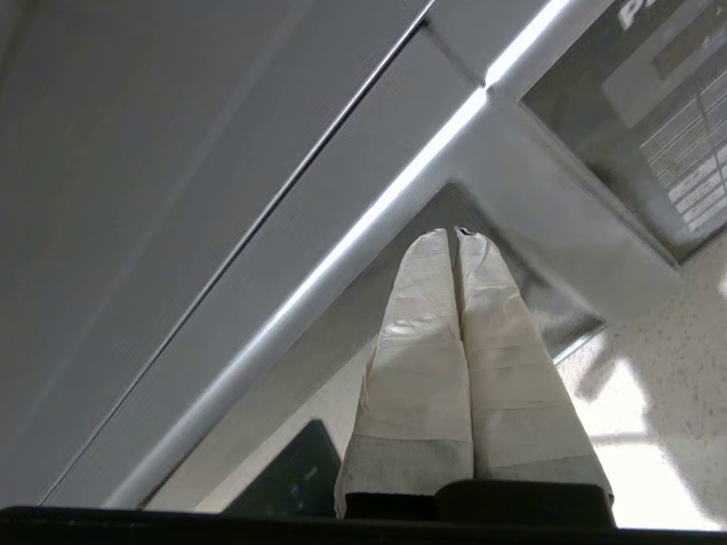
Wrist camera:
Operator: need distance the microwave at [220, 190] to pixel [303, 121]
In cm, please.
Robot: ~3.8 cm
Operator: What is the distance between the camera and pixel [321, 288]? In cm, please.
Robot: ~12.8 cm
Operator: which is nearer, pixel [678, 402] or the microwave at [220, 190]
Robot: The microwave at [220, 190]
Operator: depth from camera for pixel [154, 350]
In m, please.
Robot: ~0.165 m
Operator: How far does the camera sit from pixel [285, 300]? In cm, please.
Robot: ~13.1 cm
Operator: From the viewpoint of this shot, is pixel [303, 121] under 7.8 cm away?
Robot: No
